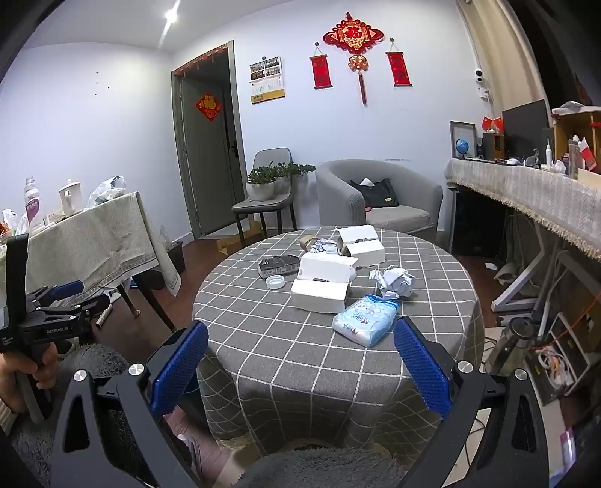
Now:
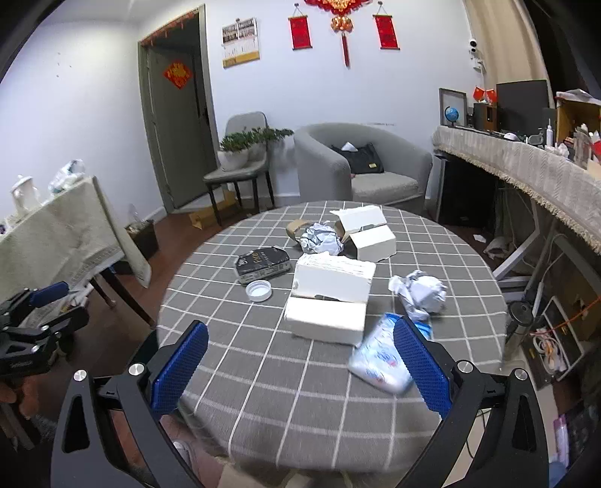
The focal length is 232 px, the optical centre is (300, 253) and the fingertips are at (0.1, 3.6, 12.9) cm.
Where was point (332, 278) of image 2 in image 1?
[326, 266]
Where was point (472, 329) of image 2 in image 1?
[439, 310]
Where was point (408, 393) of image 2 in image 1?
[377, 346]
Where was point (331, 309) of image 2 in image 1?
[323, 287]
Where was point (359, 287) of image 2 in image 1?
[344, 271]
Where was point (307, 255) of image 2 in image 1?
[310, 253]
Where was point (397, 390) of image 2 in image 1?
[368, 341]
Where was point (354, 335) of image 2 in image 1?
[338, 304]
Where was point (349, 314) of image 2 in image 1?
[335, 289]
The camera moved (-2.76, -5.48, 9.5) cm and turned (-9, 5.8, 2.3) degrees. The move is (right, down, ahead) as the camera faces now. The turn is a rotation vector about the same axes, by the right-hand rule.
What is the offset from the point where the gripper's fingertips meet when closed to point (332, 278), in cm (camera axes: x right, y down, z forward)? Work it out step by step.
In image 1: (326, 266)
Lens distortion: small
With the camera's turn undone = (326, 266) rotated by (9, -5.8, -2.3) degrees = (302, 229)
Disparity in y = 229 - 278 = -49 px
Pixels from centre = 229 - 253 = -24 px
Depth = (focal length * move down - pixels from centre * move ahead) / disparity = (232 * (-5.48) - (-24) * 9.5) / (-49) = (-1271.36 - (-228)) / (-49) = -1043.36 / (-49) = 21.3 cm
Right of the camera = (x - centre x) * depth / focal length = (332 - 300) * 21.3 / 232 = 2.9 cm
Down from the camera = (y - centre y) * depth / focal length = (278 - 253) * 21.3 / 232 = 2.3 cm
Offset = (right, down, depth) - fingertips = (2.9, 2.3, 21.3) - (0.1, 3.6, 12.9) = (2.8, -1.3, 8.4) cm
Would closing now pinch that exact spot? no
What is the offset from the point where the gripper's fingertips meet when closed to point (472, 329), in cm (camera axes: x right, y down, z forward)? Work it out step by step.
In image 1: (439, 310)
Lens distortion: too large to triangulate
Depth: about 18.8 cm
Right of the camera: about 18.6 cm
Down from the camera: about 8.2 cm
Offset = (right, down, depth) - fingertips = (18.6, 8.2, 18.8) - (0.1, 3.6, 12.9) = (18.5, 4.6, 5.9) cm
Would closing now pinch that exact spot? no
